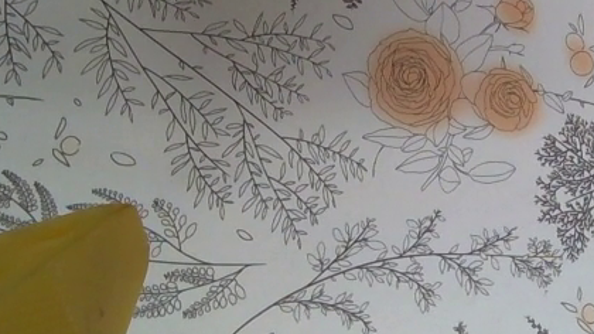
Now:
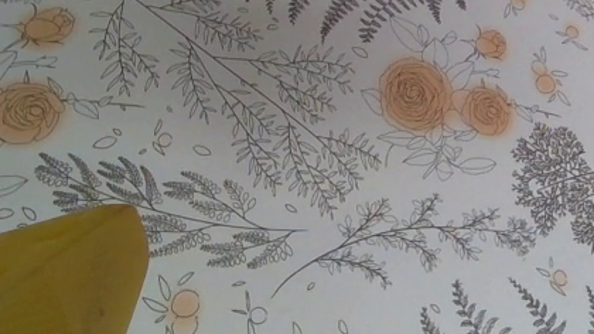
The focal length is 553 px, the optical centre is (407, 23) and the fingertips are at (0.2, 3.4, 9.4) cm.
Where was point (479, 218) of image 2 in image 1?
[492, 240]
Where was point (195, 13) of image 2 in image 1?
out of view
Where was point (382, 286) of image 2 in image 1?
out of view
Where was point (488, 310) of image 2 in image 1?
out of view
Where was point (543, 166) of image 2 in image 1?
[575, 170]
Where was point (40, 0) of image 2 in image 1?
out of view
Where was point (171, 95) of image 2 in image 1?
[81, 83]
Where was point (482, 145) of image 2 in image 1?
[499, 144]
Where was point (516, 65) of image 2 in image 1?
[547, 39]
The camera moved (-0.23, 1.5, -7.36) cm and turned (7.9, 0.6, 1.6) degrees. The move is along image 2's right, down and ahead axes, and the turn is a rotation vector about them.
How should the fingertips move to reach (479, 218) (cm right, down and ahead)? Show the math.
Match in image 1: (492, 240)
Lens distortion: small
Without the rotation = (492, 240) rotated by (-7.9, -0.6, -1.6) degrees = (499, 331)
Disparity in y = 331 − 218 = 113 px
Pixels from centre = 331 − 23 = 308 px
Depth = (focal length × move down − pixels from centre × move ahead) ÷ disparity = (553 × 1.5 − 308 × (-7.36)) ÷ 113 = (829.5 − (-2266.88)) ÷ 113 = 3096.38 ÷ 113 = 27.4 cm
Right of the camera = (x − centre x) × depth ÷ focal length = (479 − 407) × 27.4 ÷ 553 = 3.6 cm
Down from the camera = (y − centre y) × depth ÷ focal length = (218 − 23) × 27.4 ÷ 553 = 9.7 cm
Offset = (right, down, depth) − fingertips = (3.6, 9.7, 27.4) − (0.2, 3.4, 9.4) = (3.4, 6.3, 18.0) cm
Between the fingers? no
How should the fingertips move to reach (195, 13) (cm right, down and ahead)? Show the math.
Match in image 1: out of view, so can't triangulate
Depth by eye ≈ 26.9 cm
Right of the camera = (x − centre x) × depth ÷ focal length = (195 − 407) × 26.9 ÷ 553 = -10.3 cm
Down from the camera = (y − centre y) × depth ÷ focal length = (13 − 23) × 26.9 ÷ 553 = -0.5 cm
Offset = (right, down, depth) − fingertips = (-10.3, -0.5, 26.9) − (0.2, 3.4, 9.4) = (-10.5, -3.9, 17.5) cm
Between the fingers? no
